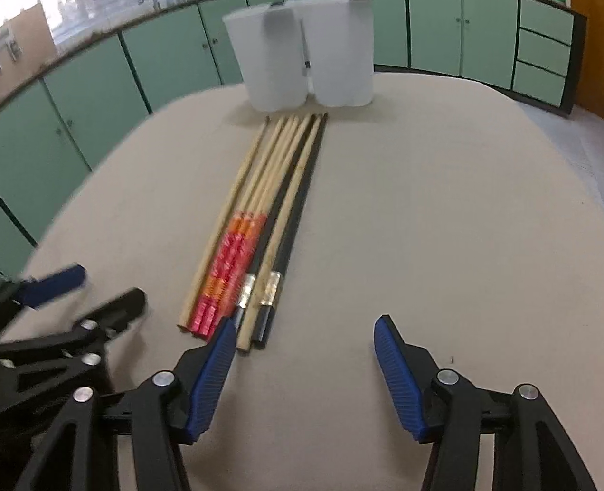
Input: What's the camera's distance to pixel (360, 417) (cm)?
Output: approximately 10.1 cm
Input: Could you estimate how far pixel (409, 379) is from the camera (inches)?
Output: approximately 3.0 in
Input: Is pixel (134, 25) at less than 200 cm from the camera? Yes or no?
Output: yes
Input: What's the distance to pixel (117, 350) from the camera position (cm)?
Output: approximately 13.6 cm
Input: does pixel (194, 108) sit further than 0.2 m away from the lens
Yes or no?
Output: yes
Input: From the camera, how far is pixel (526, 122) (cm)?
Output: approximately 22.7 cm
